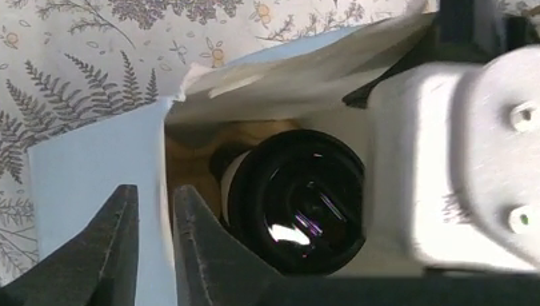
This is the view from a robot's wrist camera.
the spot at pixel 506,46 distance from lens = 199 mm.
viewer distance to the spot at pixel 450,170 = 124 mm.
depth margin the spot at pixel 190,139 over the spot at pixel 446,88 = 275 mm.
